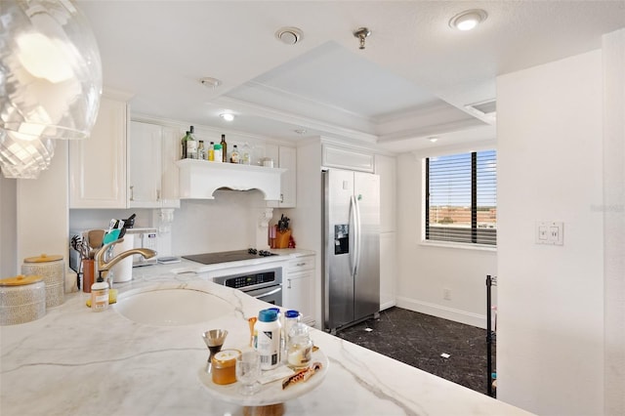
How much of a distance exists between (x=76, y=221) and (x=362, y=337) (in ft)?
9.29

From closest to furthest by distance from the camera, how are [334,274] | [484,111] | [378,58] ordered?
1. [378,58]
2. [484,111]
3. [334,274]

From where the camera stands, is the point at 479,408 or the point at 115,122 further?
the point at 115,122

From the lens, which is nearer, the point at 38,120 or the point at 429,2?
the point at 38,120

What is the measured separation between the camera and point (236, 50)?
1.60 m

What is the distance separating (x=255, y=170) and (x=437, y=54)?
204cm

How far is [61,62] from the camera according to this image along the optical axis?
730 mm

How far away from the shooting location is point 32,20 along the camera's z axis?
694 millimetres

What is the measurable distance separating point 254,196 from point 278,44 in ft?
7.44

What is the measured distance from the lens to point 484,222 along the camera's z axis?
3.67 m

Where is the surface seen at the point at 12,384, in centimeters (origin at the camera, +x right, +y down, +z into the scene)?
(-82, 48, 86)

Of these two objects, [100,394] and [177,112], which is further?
[177,112]

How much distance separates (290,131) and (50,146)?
6.89 ft

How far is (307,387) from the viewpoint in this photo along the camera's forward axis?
674mm

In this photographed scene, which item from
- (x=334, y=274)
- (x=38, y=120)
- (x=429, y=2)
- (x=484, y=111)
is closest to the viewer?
(x=38, y=120)

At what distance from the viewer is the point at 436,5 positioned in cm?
122

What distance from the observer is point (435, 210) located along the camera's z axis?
4121mm

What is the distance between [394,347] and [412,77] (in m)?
2.44

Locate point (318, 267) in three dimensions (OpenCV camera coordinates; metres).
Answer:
(0.07, 0.64, 3.41)

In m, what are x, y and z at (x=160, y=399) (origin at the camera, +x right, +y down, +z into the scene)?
(-0.38, 0.49, 0.80)

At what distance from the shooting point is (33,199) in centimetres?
173

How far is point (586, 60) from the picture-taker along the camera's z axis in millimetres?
1589

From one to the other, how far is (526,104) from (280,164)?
2.41 meters
